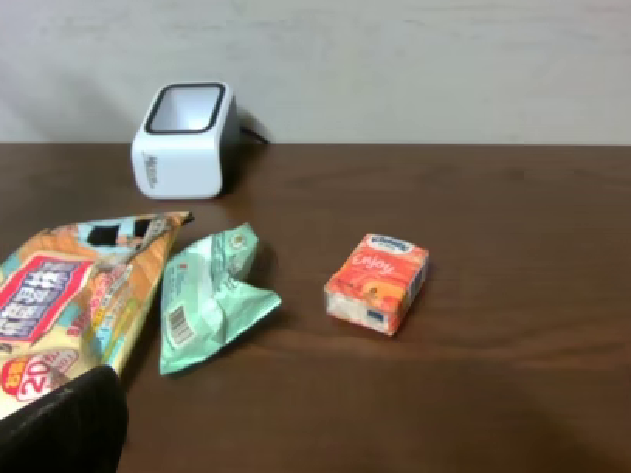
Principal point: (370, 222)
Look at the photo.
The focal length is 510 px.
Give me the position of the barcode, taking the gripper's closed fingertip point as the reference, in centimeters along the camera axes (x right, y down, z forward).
(-11.7, 3.3, 21.4)

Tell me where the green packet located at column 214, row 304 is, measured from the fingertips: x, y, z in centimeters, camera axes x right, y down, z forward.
(-9.6, 1.6, 21.6)

